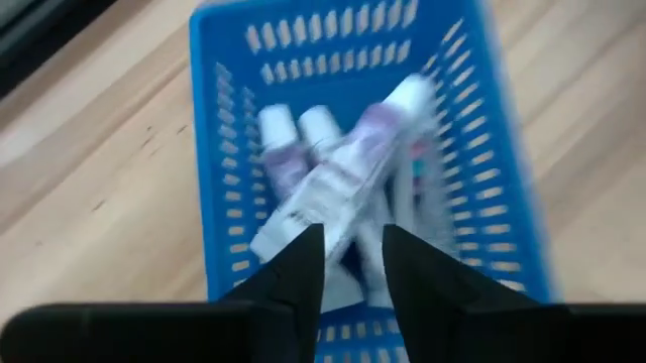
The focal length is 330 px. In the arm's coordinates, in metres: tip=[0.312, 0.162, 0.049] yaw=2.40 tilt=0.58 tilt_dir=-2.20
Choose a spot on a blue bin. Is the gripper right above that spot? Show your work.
Blue bin: at (304, 53)
Spot straight below the gripper: (355, 246)
Error right in the image ≈ -0.022 m
Error up in the image ≈ 0.092 m
Image right, in the arm's axes = (cos(yaw), sin(yaw)) = (cos(2.40), sin(2.40)) = (-0.737, 0.675)
Image up, in the arm's axes = (-sin(yaw), cos(yaw)) = (-0.675, -0.737)
Move = error right · image right + error up · image up = -0.022 · (-0.737, 0.675) + 0.092 · (-0.675, -0.737) = (-0.046, -0.083) m
Goal = tip + move = (0.312, 0.162) + (-0.046, -0.083) = (0.266, 0.079) m
Distance to move = √((-0.046)² + (-0.083)²) = 0.095 m
Lined up (within 0.02 m)? 0.095 ≥ 0.02, so no
